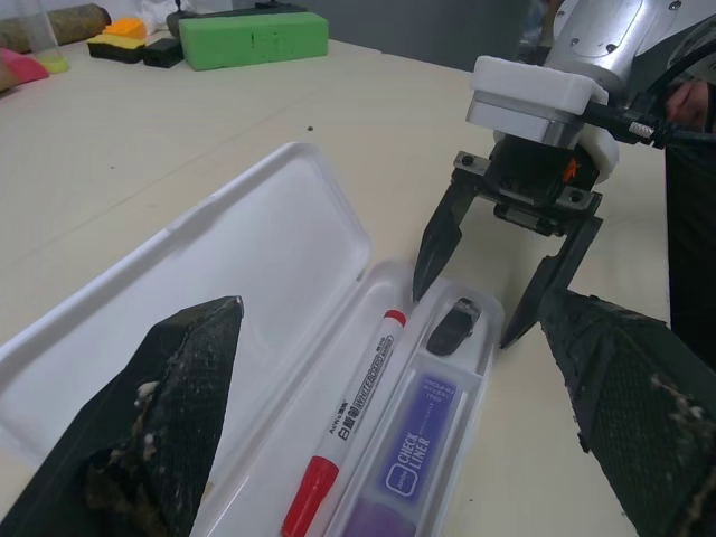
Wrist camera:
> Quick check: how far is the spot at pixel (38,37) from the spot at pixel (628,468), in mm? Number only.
672
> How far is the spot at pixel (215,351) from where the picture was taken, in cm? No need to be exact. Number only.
8
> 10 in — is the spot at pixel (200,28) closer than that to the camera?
no
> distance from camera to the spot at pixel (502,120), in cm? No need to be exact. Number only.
17
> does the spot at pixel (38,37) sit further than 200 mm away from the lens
yes
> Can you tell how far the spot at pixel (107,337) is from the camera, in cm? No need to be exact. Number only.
16
